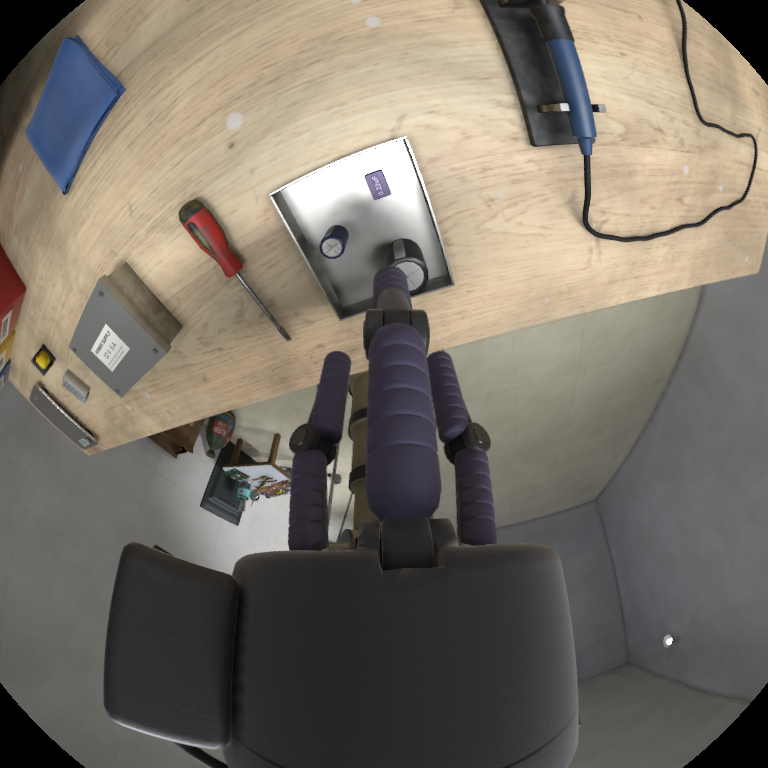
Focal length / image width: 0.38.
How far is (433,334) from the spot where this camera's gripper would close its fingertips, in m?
0.160

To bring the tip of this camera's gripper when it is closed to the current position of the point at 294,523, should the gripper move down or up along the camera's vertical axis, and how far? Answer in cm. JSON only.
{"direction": "down", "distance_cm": 6.0}

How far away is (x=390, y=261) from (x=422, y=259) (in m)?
0.022

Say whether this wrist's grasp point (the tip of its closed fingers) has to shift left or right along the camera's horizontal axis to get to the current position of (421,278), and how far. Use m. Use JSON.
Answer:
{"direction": "right", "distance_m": 0.023}

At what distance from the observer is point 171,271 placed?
8.46 inches

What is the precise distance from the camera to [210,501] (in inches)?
62.82

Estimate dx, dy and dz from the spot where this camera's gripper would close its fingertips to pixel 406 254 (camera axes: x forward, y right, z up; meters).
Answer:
(0.053, 0.013, 0.072)

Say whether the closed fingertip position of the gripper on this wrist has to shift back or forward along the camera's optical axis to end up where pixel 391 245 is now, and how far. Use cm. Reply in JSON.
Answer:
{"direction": "forward", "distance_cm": 7.6}

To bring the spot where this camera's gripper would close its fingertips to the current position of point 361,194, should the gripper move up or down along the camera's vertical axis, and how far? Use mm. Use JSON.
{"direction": "up", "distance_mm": 124}

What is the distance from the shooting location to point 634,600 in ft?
6.011

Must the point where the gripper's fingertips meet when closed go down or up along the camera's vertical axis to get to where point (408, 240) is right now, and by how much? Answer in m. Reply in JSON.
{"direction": "up", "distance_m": 0.095}

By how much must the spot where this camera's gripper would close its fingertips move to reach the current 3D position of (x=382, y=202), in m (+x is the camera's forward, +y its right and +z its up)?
(0.057, -0.004, 0.119)

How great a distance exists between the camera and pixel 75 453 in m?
0.819

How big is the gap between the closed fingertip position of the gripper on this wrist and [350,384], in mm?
717

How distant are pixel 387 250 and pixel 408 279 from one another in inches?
1.43

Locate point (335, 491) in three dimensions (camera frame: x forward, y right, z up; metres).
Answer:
(2.486, -0.435, -0.964)

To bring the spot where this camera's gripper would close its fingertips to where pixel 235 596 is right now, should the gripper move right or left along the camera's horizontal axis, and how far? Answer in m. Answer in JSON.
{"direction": "left", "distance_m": 0.027}

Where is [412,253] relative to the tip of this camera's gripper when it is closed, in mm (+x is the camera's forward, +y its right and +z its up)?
(55, 17, 74)

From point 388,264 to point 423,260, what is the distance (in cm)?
2.5

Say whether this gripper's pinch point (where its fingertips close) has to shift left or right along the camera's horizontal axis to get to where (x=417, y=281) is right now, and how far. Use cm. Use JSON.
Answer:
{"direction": "right", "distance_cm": 2.1}
